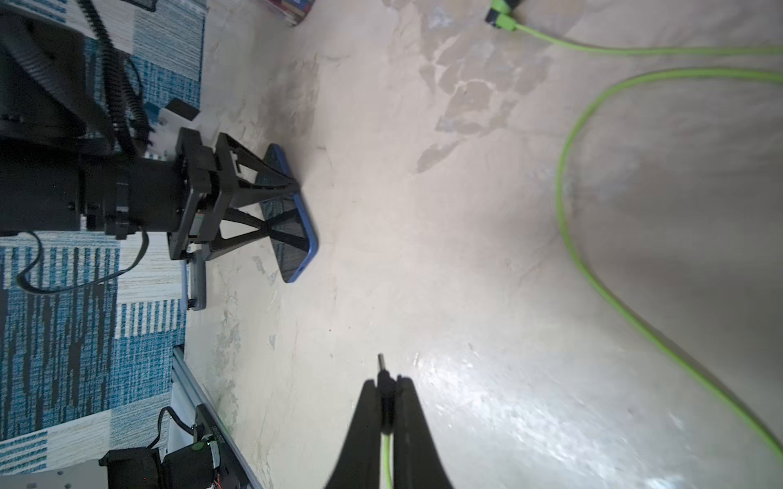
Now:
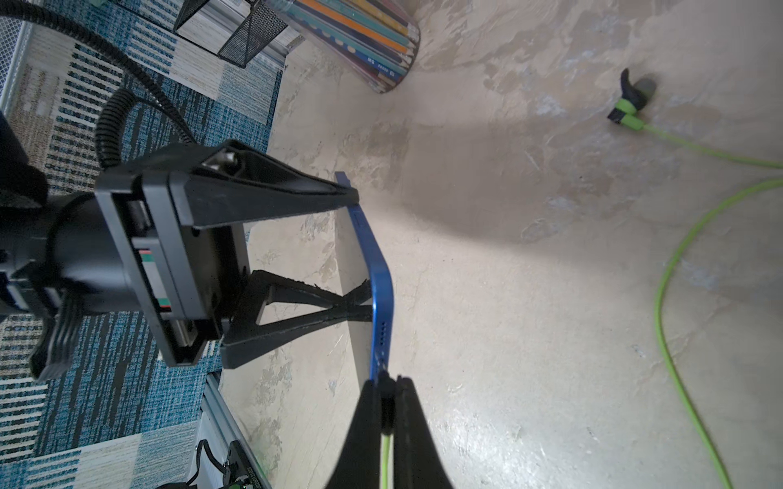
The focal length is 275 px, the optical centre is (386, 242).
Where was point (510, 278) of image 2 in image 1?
[408, 211]
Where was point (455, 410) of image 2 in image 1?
[368, 346]
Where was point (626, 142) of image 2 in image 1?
[503, 47]
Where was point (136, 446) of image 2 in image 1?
[107, 422]
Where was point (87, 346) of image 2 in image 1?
[31, 331]
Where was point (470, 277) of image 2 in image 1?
[376, 215]
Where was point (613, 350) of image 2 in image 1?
[490, 267]
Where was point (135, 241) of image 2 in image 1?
moved
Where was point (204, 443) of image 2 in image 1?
[169, 409]
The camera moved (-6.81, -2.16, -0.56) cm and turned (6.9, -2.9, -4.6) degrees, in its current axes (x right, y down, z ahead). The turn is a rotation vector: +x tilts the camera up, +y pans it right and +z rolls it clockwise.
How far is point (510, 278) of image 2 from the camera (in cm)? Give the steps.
Same point in image 1: (408, 211)
Lens distortion: small
Corrected for the turn = (408, 211) rotated by (-6.9, 2.9, 4.6) degrees = (423, 247)
Parallax in x = 423 - 510 = -87 px
Pixels from centre = 423 - 386 = 37 px
Depth = (focal length * move right - pixels from centre * move ahead) / parallax = (275 * (-6.81) - 37 * (-0.56)) / (-87) = (-1872.75 - (-20.72)) / (-87) = -1852.03 / (-87) = 21.3 cm
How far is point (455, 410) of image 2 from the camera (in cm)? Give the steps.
Same point in image 1: (368, 346)
Lens distortion: small, but non-square pixels can throw off triangulation
Estimated depth ≈ 22.6 cm
